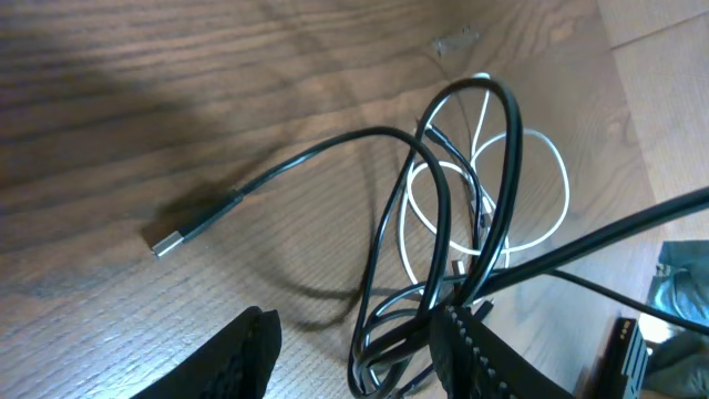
The distance from the camera to the spot at pixel (510, 61) is 0.396 metres.
The spot at pixel (613, 268) has a depth from the camera of 0.517 metres.
Looking through the camera, the spot at pixel (154, 307) is about 0.156 metres away.
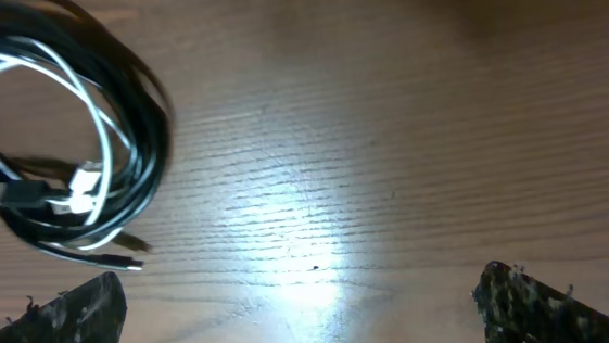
The distance from the camera to the spot at pixel (221, 316) is 0.234 metres.
The spot at pixel (358, 301) has a depth from the camera of 0.223 metres.
Looking through the camera, the spot at pixel (228, 28) is about 0.168 metres away.
